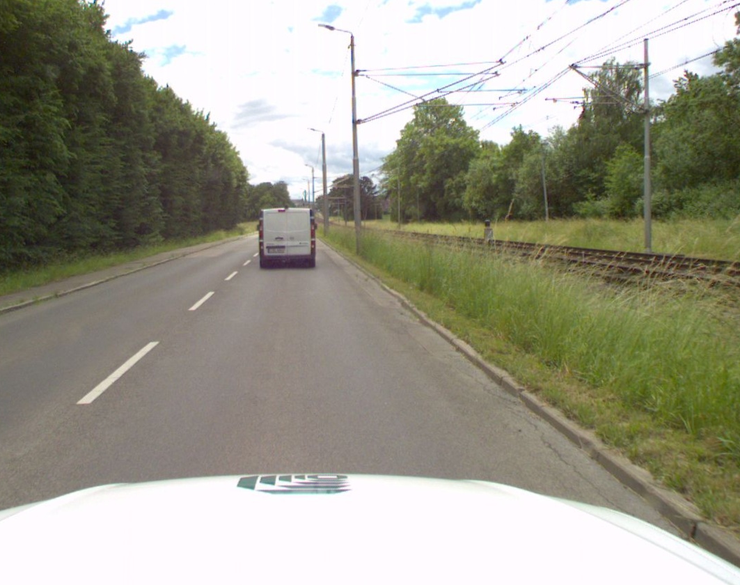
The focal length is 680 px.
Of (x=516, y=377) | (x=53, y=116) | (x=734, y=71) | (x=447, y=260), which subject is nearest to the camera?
(x=516, y=377)

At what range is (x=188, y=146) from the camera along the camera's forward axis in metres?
57.5

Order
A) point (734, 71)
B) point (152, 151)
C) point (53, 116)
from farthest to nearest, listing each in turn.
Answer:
1. point (734, 71)
2. point (152, 151)
3. point (53, 116)

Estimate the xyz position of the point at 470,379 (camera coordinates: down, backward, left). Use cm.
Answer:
(80, -677, -90)

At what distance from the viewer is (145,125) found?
39248 mm

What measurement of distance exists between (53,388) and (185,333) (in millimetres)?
3086

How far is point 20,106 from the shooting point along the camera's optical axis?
20768 mm

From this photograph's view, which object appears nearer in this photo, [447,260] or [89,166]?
[447,260]

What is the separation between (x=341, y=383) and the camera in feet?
21.1

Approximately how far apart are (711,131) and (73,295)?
137ft

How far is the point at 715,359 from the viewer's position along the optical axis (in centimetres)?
447

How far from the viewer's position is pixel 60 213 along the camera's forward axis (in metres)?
24.6

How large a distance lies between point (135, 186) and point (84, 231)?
8577 millimetres

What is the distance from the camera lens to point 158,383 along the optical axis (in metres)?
6.36

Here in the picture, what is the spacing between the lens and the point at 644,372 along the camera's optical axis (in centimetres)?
538

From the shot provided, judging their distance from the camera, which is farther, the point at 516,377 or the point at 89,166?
the point at 89,166

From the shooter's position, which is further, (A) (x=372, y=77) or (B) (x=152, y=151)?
(B) (x=152, y=151)

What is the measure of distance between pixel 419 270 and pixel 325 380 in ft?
26.3

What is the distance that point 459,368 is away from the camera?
282 inches

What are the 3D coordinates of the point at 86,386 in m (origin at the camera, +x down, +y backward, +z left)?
(0.86, -6.09, 2.65)

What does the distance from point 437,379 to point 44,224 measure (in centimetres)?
2347

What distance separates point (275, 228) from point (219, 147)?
53.7m

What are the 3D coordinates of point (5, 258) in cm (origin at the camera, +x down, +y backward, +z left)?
(-105, -2052, 1186)
